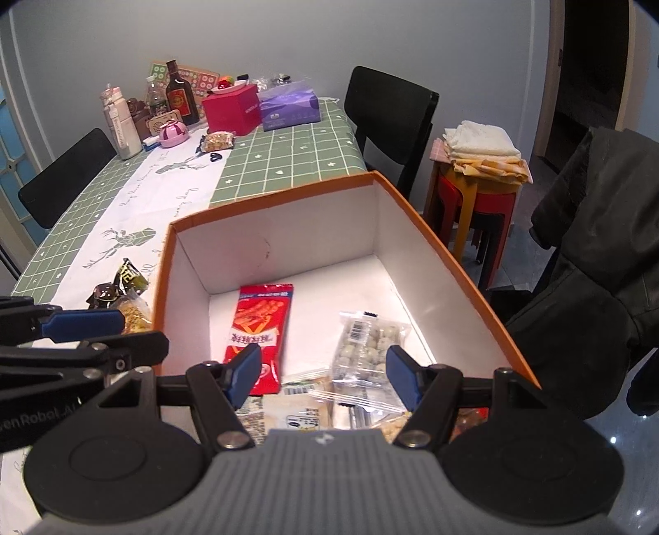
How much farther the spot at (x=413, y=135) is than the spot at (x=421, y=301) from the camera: 27.3 cm.
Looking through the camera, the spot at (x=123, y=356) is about 11.4 cm away.
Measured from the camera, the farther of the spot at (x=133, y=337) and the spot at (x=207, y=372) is the spot at (x=133, y=337).
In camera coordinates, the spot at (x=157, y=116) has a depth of 85.0 cm.
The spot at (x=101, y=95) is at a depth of 62.4 cm.
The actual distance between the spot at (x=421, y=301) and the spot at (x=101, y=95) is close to 102.0 cm.
